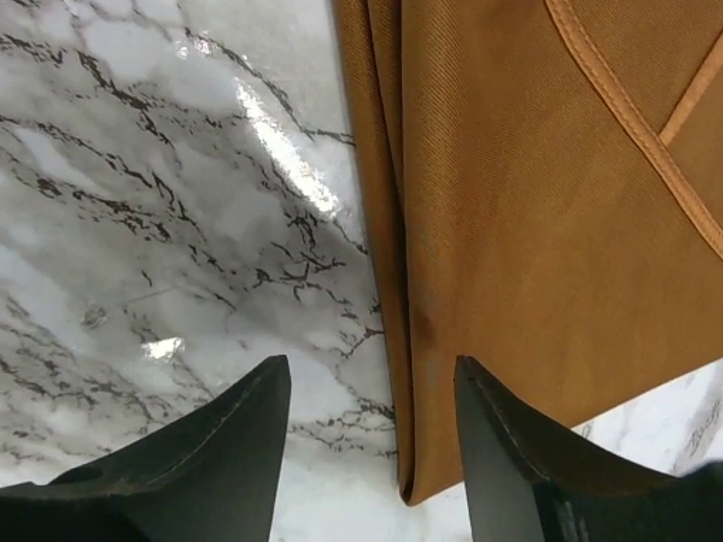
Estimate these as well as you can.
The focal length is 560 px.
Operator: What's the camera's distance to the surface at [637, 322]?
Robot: 22.7 centimeters.
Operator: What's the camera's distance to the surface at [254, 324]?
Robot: 16.1 centimeters.
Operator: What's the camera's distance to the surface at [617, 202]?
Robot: 19.3 centimeters.
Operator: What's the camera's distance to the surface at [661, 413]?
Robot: 27.6 centimeters.
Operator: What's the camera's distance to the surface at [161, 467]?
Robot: 7.8 centimeters.
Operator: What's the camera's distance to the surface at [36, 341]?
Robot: 13.9 centimeters.
